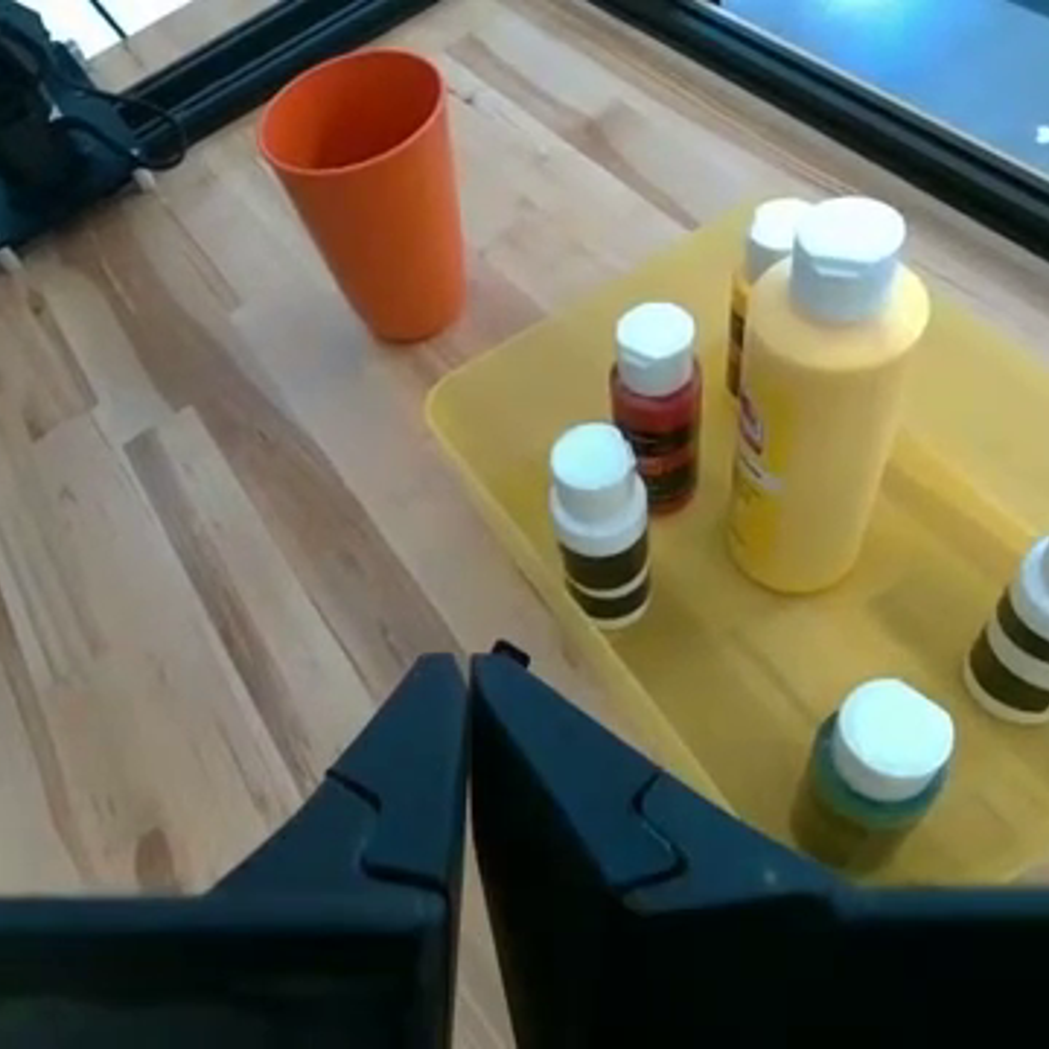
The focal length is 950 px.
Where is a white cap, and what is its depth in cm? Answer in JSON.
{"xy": [849, 234], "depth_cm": 25.0}
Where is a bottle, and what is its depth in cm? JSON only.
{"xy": [837, 304], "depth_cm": 25.7}
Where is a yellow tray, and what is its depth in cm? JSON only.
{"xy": [738, 659], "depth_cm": 36.4}
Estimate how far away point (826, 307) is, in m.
0.259
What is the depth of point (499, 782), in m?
0.083
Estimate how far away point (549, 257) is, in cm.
50.8
